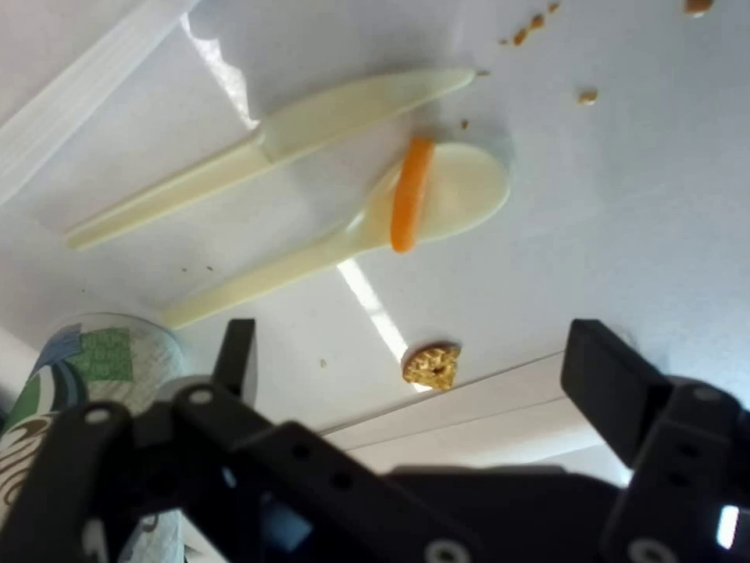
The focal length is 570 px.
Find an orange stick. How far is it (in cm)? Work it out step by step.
Pixel: (412, 195)
Edge pixels: (398, 251), (421, 134)
Size in pixels = √((421 - 398)² + (251 - 134)²) = 119 px
Actual size ≈ 3.9 cm
Depth = focal length × actual size / size in pixels = 570 × 3.9 / 119 = 18.7 cm
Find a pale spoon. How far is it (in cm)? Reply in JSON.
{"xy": [298, 264], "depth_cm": 22.1}
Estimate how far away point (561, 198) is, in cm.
20.2
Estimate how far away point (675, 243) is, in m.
0.219
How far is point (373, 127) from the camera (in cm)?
17.8
